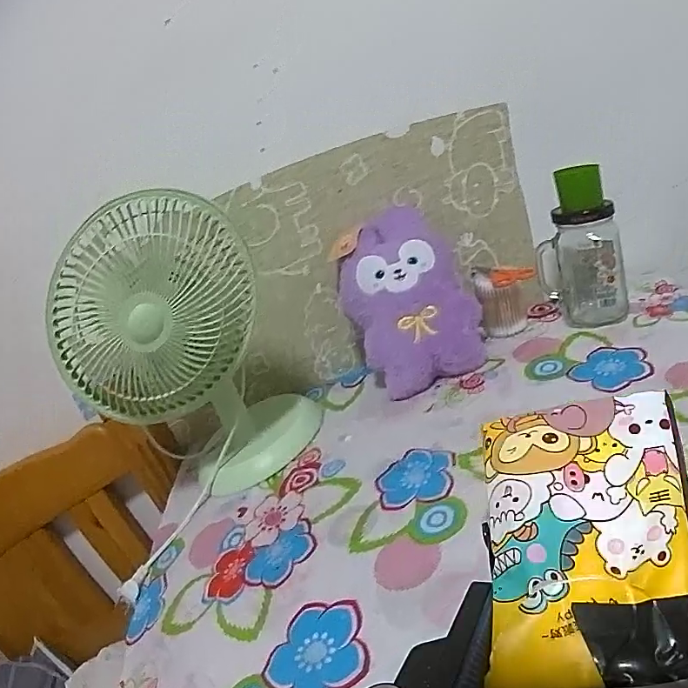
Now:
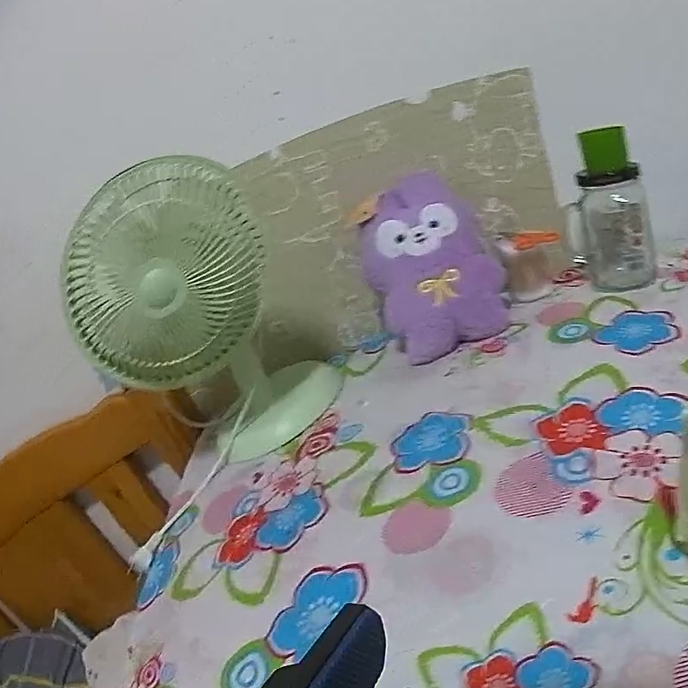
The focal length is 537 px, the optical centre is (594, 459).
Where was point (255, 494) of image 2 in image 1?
[241, 529]
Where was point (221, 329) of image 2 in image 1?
[206, 364]
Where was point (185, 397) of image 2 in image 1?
[165, 430]
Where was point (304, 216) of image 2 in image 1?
[284, 248]
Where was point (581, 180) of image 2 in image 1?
[556, 218]
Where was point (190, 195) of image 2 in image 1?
[176, 229]
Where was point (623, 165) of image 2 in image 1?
[597, 204]
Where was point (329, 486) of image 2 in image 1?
[316, 522]
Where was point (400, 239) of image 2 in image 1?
[379, 275]
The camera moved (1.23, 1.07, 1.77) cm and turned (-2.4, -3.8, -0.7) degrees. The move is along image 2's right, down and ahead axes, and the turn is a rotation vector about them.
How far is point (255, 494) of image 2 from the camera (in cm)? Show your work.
In image 1: (241, 529)
Lens distortion: too large to triangulate
Depth ≈ 43.0 cm
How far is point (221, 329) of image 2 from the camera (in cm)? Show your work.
In image 1: (206, 364)
Lens distortion: too large to triangulate
Depth ≈ 38.3 cm
